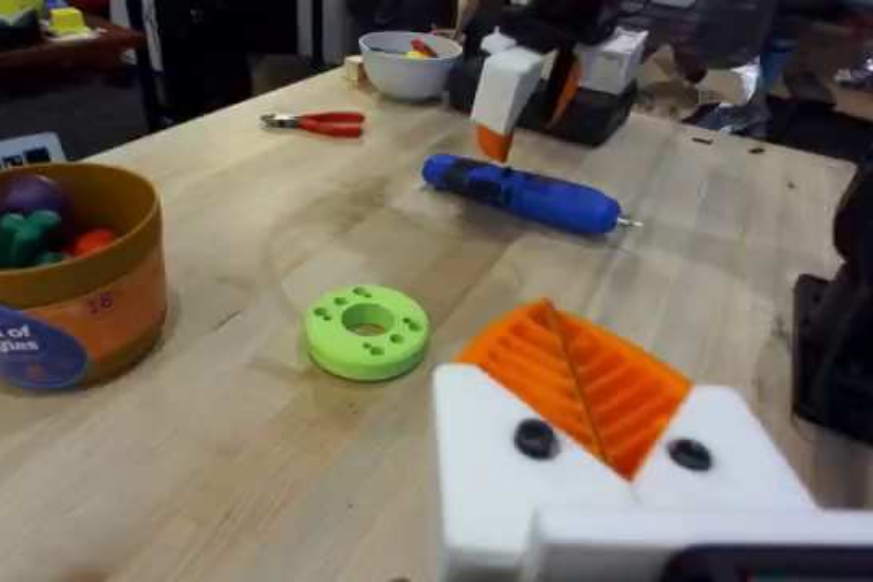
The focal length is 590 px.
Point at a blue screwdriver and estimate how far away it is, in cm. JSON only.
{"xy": [566, 204], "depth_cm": 56.5}
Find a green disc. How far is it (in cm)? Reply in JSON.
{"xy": [366, 324], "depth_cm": 44.1}
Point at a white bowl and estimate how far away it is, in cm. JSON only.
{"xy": [408, 78], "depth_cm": 82.5}
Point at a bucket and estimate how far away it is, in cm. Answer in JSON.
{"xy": [57, 322], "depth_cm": 33.5}
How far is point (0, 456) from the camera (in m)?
0.33
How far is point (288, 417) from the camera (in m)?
0.37
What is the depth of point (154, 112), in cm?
270.8
